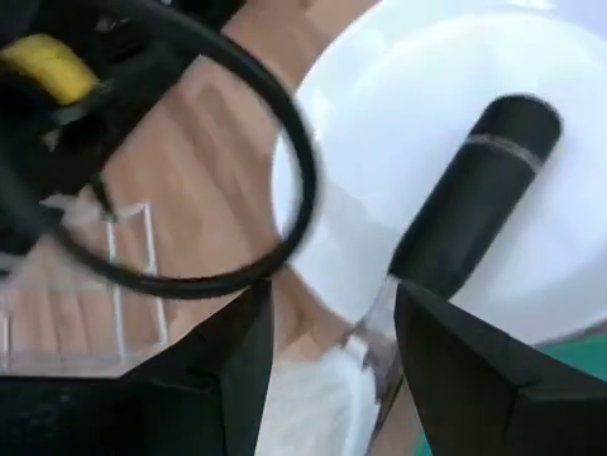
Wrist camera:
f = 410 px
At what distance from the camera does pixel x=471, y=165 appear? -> Pixel x=471, y=165 sits 20.1 cm from the camera.
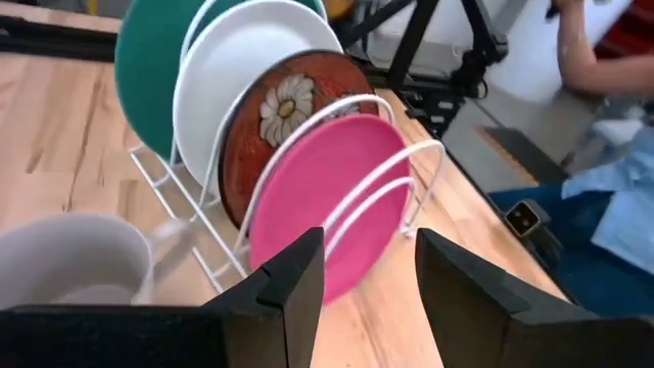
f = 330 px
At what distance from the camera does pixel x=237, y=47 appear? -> Pixel x=237, y=47 sits 33.6 cm from the camera.
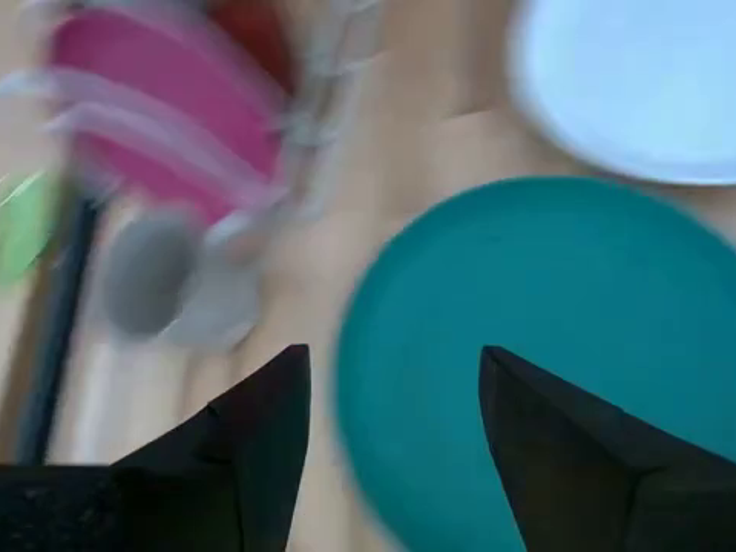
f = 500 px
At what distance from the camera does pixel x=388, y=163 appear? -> Pixel x=388, y=163 sits 40.8 cm from the camera.
